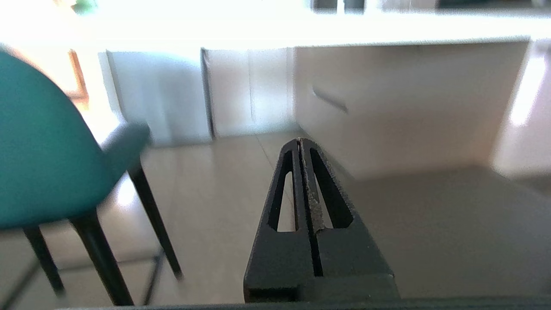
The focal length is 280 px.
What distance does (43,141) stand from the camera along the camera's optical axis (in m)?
0.392

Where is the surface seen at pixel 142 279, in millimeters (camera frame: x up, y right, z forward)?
(-456, -506, 1010)

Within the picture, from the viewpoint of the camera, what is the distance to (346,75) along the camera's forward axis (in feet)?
4.867

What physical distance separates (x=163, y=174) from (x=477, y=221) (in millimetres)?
1729

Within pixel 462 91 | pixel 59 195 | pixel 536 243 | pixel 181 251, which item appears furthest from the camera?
pixel 181 251

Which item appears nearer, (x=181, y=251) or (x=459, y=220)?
(x=459, y=220)

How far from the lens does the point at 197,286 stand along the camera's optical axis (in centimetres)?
98.1

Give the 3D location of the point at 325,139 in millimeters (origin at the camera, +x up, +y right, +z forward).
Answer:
(117, 316, 1897)

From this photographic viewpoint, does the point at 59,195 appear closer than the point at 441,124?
Yes

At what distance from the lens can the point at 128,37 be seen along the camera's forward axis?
0.424m

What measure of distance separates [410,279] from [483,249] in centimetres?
11.7

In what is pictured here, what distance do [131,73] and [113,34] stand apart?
178.2 cm

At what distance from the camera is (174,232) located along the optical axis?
1249 millimetres

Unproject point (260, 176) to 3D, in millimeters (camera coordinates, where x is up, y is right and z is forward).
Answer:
(-125, -118, 1741)

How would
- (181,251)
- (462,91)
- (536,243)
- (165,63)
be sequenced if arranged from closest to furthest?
(536,243)
(462,91)
(181,251)
(165,63)

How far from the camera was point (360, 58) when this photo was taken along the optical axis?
1.323 meters

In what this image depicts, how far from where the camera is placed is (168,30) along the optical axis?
0.437 m

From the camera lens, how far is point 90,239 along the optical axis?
1.754ft

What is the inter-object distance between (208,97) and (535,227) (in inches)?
82.47

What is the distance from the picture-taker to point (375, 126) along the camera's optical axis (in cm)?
128.9

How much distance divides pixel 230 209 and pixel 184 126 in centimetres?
107.5

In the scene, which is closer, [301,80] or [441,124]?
[441,124]

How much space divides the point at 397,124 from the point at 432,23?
631mm
